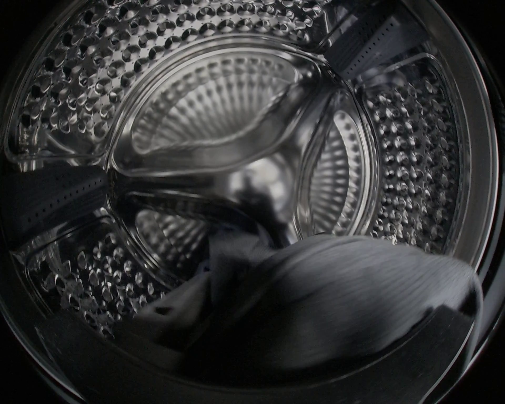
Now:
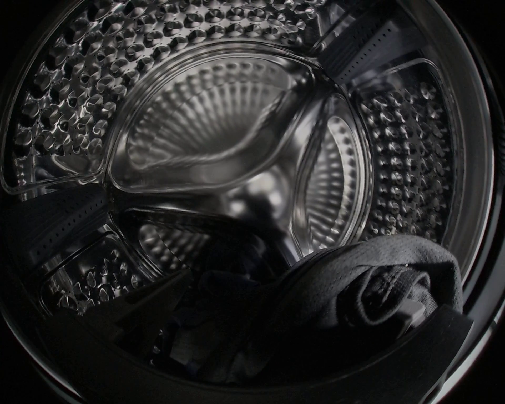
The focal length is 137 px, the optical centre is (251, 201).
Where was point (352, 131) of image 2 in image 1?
[357, 127]
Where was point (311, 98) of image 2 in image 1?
[317, 92]
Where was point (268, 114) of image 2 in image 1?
[271, 105]
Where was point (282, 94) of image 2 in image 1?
[288, 87]
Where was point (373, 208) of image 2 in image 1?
[379, 205]
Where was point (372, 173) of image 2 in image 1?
[378, 169]
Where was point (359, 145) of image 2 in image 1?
[365, 141]
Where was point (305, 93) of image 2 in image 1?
[311, 87]
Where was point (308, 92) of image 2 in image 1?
[314, 86]
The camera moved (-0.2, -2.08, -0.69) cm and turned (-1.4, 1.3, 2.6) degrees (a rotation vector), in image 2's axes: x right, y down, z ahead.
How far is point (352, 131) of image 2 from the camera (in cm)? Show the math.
In image 1: (357, 127)
Lens distortion: too large to triangulate
Estimated depth ~ 21.0 cm
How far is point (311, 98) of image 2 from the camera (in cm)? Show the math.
In image 1: (317, 92)
Lens distortion: too large to triangulate
Estimated depth ~ 17.6 cm
